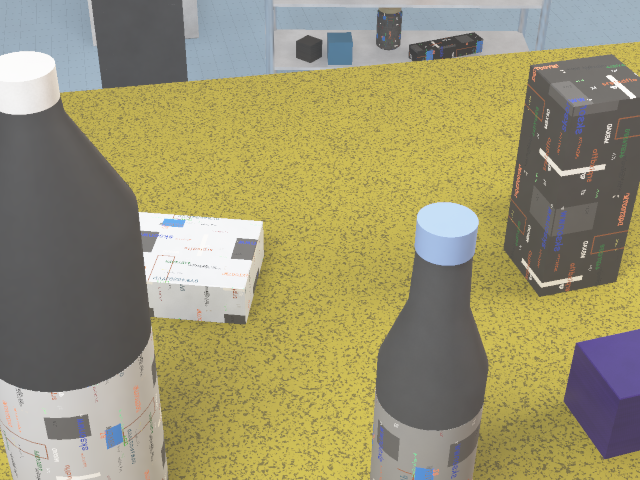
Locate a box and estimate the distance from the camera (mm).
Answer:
(575, 174), 751 mm

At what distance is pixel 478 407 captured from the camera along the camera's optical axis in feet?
1.803

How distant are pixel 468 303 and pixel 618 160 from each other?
0.292m

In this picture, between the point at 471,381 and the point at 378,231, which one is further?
the point at 378,231

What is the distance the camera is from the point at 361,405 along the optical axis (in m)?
0.717

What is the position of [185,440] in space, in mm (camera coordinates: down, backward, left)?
(135, -688, 91)

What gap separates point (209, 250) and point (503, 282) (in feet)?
0.786

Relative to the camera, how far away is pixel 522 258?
834 mm

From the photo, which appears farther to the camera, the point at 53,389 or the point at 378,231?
the point at 378,231

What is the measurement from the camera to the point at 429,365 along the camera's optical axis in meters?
0.524

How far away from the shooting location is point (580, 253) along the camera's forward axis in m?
0.801

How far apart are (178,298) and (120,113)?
1.114ft

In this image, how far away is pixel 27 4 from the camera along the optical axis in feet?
10.427

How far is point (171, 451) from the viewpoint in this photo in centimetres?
68.0

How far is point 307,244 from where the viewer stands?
87.0 cm

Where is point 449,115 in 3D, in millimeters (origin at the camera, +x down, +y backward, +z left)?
(-129, -1055, -134)

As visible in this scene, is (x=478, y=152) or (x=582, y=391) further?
(x=478, y=152)

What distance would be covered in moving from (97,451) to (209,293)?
246 millimetres
